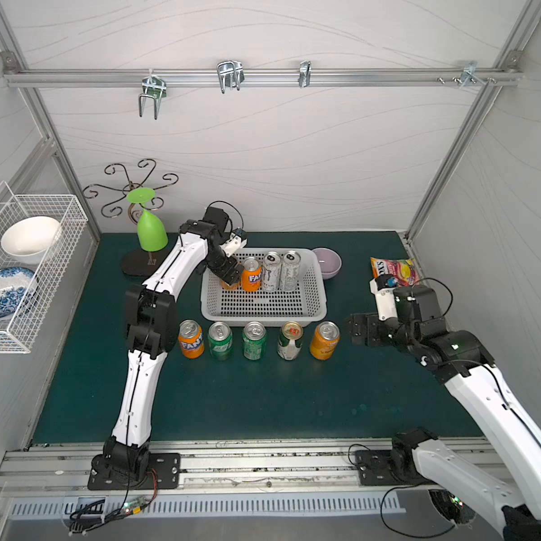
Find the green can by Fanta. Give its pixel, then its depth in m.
(254, 332), 0.863 m
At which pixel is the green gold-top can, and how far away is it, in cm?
(289, 346), 86.4 cm
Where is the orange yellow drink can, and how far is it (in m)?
(326, 336), 0.879 m
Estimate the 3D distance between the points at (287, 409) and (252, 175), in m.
0.714
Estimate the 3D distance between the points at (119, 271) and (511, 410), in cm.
106.1
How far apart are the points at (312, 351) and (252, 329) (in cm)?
19.6
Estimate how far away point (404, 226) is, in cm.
127.1
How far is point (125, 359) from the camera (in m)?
0.640
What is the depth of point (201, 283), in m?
0.972
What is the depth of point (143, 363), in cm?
62.9
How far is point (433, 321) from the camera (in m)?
0.558
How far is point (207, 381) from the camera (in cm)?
89.5
